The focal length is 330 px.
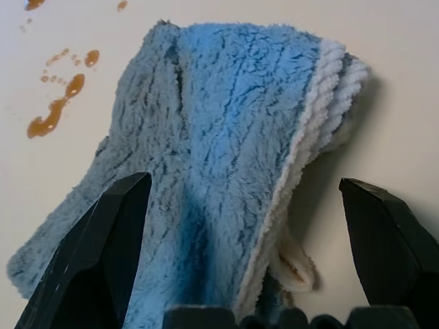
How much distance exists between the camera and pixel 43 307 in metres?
0.064

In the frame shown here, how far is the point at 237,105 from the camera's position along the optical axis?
12.5 cm

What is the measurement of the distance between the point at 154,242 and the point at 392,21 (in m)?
0.136

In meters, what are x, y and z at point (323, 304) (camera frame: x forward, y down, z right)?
(0.117, 0.050, 0.037)

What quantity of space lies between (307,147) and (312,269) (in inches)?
1.84

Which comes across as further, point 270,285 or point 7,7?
point 7,7

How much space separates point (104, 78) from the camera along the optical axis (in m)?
0.210

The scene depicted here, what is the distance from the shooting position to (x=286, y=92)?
0.116 m

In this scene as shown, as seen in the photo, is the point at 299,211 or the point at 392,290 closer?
the point at 392,290

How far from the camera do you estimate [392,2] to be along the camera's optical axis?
14.0cm

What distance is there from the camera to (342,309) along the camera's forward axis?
11.4 centimetres

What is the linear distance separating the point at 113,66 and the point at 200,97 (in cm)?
10.0

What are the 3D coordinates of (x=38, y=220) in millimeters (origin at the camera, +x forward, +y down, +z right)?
(191, 33, -105)

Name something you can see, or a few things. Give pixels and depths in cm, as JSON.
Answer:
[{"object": "rag", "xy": [209, 130], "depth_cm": 13.1}]

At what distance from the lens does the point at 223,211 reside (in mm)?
119

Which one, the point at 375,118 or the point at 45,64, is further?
the point at 45,64

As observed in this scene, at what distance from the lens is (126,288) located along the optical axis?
3.61 inches

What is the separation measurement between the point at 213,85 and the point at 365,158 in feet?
0.216
